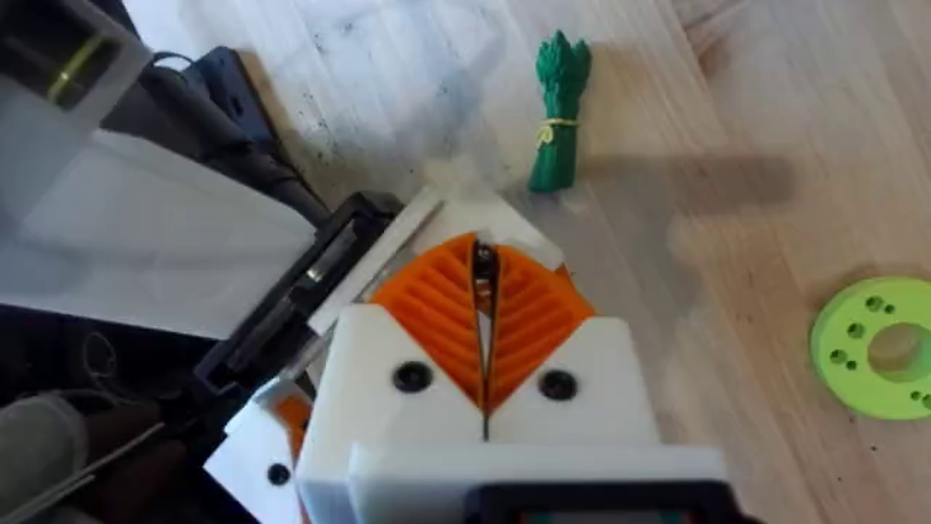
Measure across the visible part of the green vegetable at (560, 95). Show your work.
True span ≈ 9.8 cm
Edges: (555, 190), (564, 35)
Apparent span = √((564 - 555)² + (190 - 35)²) = 155 px
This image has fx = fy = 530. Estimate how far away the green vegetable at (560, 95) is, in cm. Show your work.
Distance = focal length × true span / apparent span = 530 × 9.8 / 155 = 33.5 cm
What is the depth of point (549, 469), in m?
0.096
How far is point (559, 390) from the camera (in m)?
0.121
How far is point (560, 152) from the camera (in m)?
0.348
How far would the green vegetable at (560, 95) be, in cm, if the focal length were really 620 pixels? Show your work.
Distance = focal length × true span / apparent span = 620 × 9.8 / 155 = 39.2 cm
